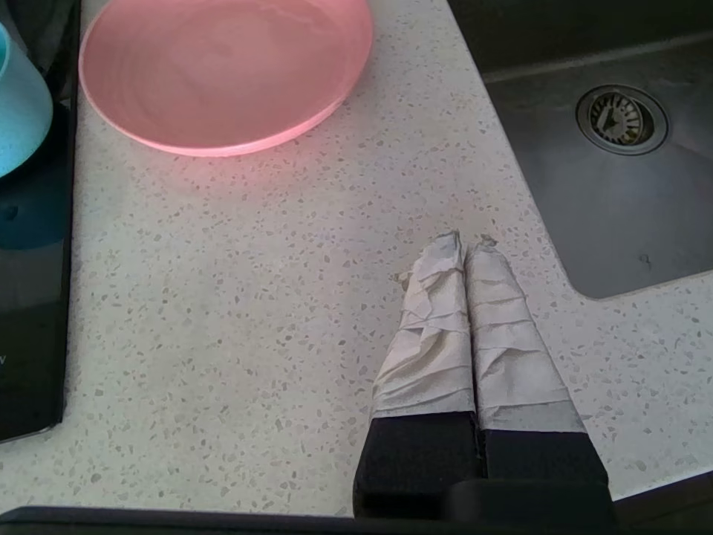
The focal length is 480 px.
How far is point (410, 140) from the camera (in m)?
0.333
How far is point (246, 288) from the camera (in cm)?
28.4
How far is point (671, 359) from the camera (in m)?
0.266
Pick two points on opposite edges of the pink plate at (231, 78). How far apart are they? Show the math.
True size ≈ 18.8 cm
Endpoints: (81, 78), (359, 78)
Size in the image = 359 - 81 = 278 px
